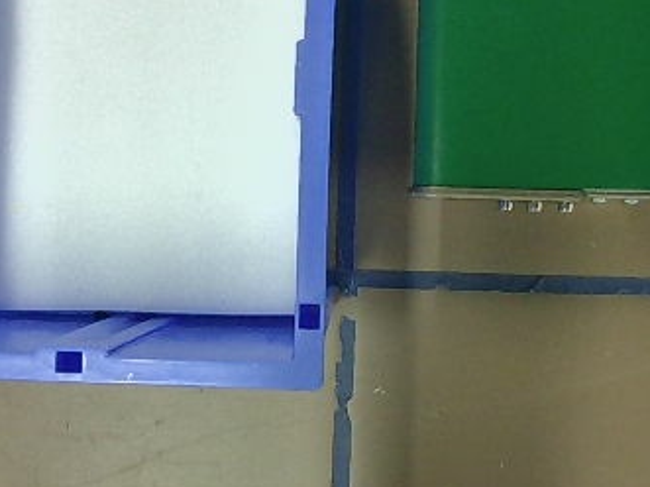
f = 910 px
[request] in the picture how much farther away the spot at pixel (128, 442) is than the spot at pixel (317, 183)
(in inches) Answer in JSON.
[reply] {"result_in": 5.2}
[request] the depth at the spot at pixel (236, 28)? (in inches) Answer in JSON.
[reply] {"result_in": 18.7}
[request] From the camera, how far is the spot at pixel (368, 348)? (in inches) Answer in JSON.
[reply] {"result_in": 19.6}
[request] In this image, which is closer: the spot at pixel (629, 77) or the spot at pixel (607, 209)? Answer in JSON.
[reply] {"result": "spot at pixel (629, 77)"}
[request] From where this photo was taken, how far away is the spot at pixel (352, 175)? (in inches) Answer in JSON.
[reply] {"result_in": 19.5}
